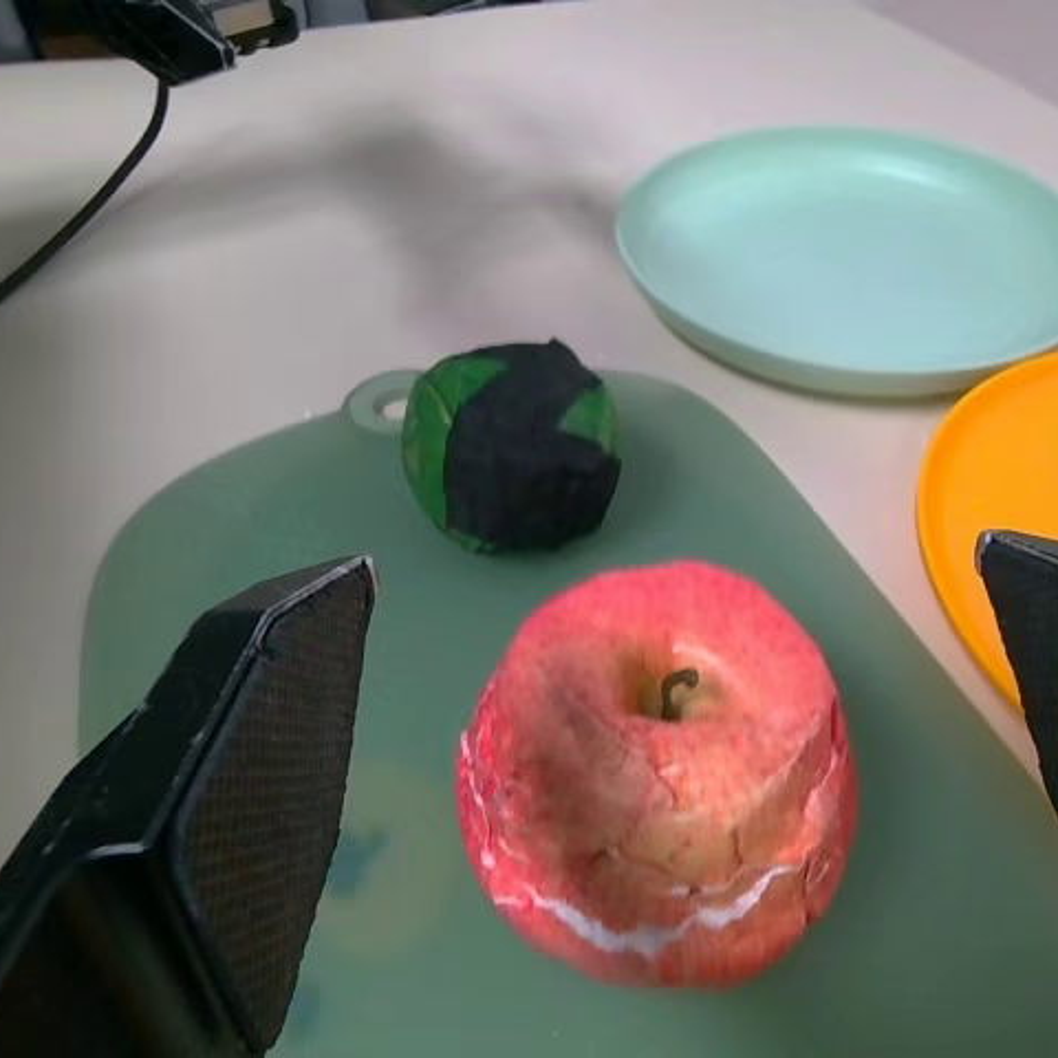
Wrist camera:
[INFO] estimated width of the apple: 7.1 cm
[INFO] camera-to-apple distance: 13.5 cm
